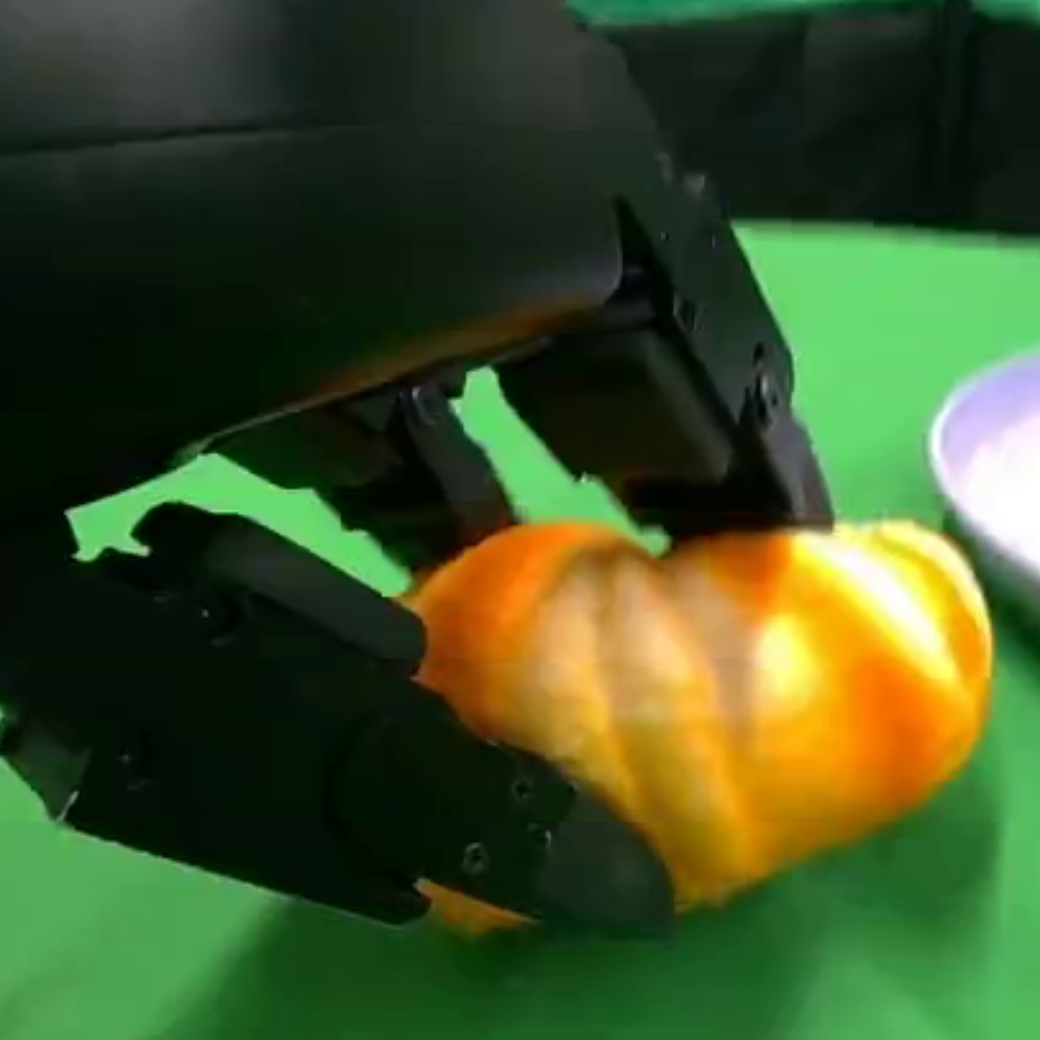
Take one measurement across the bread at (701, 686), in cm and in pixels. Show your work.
Real size ≈ 5.0 cm
Edges: (701, 537), (703, 904)
Size in the image = √((703 − 701)² + (904 − 537)²) = 367 px
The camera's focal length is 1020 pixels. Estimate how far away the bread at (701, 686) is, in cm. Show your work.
Distance = focal length × real size / size in the image = 1020 × 5.0 / 367 = 13.9 cm
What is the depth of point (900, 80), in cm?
91.8
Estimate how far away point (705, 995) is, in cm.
14.4
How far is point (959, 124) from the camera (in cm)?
91.0
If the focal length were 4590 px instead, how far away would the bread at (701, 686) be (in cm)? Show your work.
Distance = focal length × real size / size in the image = 4590 × 5.0 / 367 = 62.5 cm
